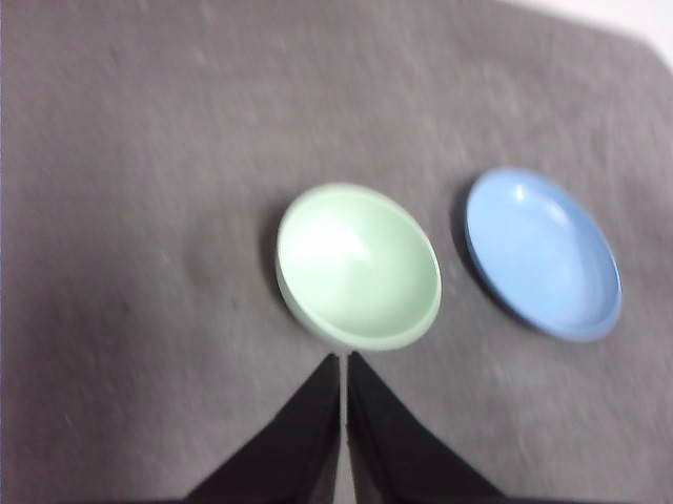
Which way must you shift to be aligned with the green bowl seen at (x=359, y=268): left or right?
Answer:
Right.
Would the gripper still be short of the green bowl after advancing 20 centimeters in the direction it points? (Y/N)
Answer:
Y.
